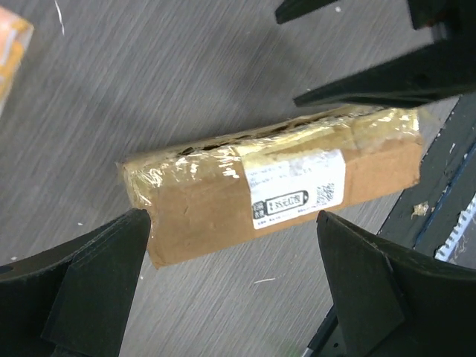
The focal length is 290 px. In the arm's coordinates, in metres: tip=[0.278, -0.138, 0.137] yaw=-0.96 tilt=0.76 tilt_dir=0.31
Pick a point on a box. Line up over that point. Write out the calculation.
Box: pixel (217, 193)
Where the gripper would land: (214, 197)
Gap right in the image ~ 0.003 m
Gap up in the image ~ 0.002 m
Image right, in the arm's axes = (cos(yaw), sin(yaw)) = (cos(-0.96), sin(-0.96)) = (0.574, -0.819)
Image up, in the arm's axes = (-sin(yaw), cos(yaw)) = (0.819, 0.574)
Move = gap right * image right + gap up * image up = 0.003 * (0.574, -0.819) + 0.002 * (0.819, 0.574) = (0.003, -0.001) m
Goal = tip + move = (0.278, -0.138) + (0.003, -0.001) = (0.281, -0.139) m
Distance to move = sqrt(0.003**2 + (-0.001)**2) = 0.003 m
Lined up before moving (within 0.02 m)? 0.003 < 0.02, so yes
